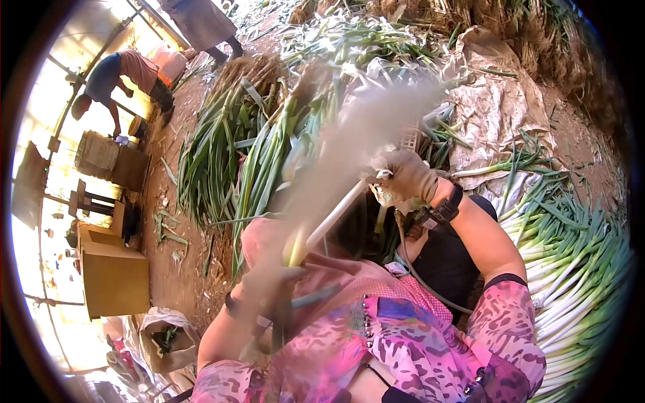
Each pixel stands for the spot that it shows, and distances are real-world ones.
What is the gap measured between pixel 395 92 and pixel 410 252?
77.6 cm

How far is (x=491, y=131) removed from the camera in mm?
831

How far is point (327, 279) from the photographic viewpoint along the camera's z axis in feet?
1.638

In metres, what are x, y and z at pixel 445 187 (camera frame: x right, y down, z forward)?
(0.197, -0.025, 0.303)

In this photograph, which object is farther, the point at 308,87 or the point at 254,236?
the point at 308,87

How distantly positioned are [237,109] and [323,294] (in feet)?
2.706

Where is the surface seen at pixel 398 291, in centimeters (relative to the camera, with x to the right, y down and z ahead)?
(16.4, 20.1, 42.2)

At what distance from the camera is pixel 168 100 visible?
1650mm

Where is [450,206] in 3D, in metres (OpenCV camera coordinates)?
(0.203, 0.005, 0.298)

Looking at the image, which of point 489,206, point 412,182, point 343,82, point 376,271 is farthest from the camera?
point 343,82

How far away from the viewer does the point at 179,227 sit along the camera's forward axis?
1246mm

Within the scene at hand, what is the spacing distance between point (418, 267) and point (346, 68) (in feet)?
2.599

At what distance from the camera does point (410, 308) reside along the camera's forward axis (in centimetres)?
34.5

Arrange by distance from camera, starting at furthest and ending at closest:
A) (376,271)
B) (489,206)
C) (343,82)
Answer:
(343,82)
(376,271)
(489,206)

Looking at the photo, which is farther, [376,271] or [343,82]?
[343,82]

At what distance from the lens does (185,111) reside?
163.8cm

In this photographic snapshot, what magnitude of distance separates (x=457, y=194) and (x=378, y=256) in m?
0.569

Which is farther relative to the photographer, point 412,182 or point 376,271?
point 376,271

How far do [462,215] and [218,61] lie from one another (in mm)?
2581

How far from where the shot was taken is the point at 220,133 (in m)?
0.748

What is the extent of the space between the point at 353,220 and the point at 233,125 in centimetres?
66.4

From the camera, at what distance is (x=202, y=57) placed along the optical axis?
7.047 feet

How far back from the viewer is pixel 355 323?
28.2cm
